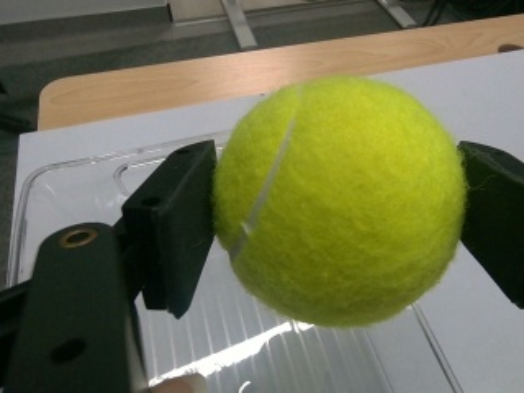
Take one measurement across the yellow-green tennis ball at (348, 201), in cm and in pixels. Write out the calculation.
Actual size ≈ 6.5 cm
Edges: (215, 201), (464, 201)
Apparent size = 464 − 215 = 249 px
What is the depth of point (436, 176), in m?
0.085
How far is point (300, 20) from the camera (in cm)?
177.5
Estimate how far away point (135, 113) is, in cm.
34.6
